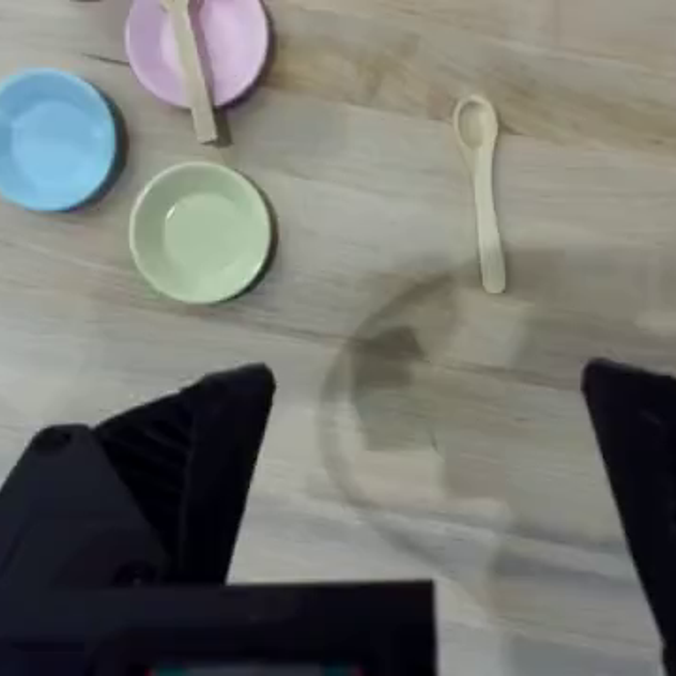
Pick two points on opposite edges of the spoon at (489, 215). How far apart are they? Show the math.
Real size ≈ 11.0 cm
Endpoints: (472, 96), (500, 292)
Apparent size = √((500 - 472)² + (292 - 96)²) = 198 px
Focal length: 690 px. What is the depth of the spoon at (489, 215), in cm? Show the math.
Depth = focal length · real size / apparent size = 690 · 11.0 / 198 = 38.3 cm
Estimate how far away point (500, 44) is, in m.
0.384
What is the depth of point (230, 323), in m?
0.396
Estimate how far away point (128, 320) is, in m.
0.397
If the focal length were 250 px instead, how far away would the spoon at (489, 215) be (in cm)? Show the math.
Depth = focal length · real size / apparent size = 250 · 11.0 / 198 = 13.9 cm
